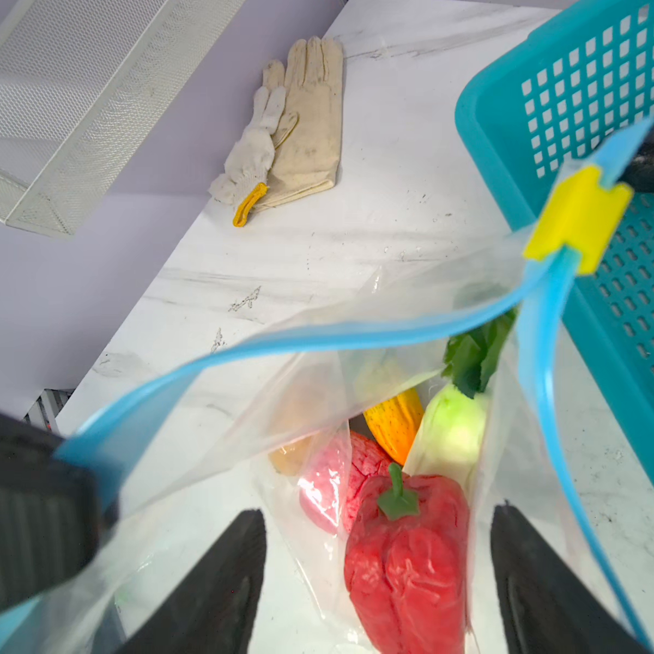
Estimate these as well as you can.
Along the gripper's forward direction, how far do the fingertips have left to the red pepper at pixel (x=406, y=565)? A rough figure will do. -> 0.03 meters.
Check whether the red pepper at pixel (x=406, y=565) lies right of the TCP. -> Yes.
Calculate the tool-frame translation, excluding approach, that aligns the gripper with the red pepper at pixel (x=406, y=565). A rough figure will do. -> Right 0.01 meters, down 0.07 meters.
